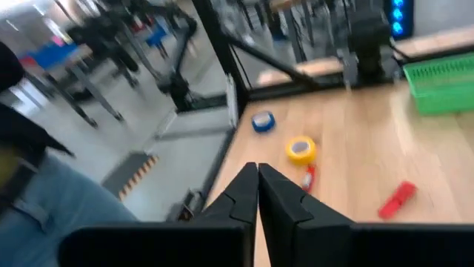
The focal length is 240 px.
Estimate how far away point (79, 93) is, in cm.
363.4
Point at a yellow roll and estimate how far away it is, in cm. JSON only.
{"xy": [301, 149], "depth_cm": 52.3}
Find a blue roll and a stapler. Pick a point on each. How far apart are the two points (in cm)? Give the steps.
Blue roll: pixel (261, 122), depth ≈ 62.7 cm
Stapler: pixel (396, 198), depth ≈ 36.6 cm
Offset in the image plane ≈ 22.2 cm
Depth offset = 62.7 - 36.6 = 26.1 cm
Straight-line distance = sqrt(offset in the image plane^2 + depth offset^2) = sqrt(22.2^2 + 26.1^2) = 34.3 cm
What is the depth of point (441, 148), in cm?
40.8
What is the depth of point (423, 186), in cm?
37.2
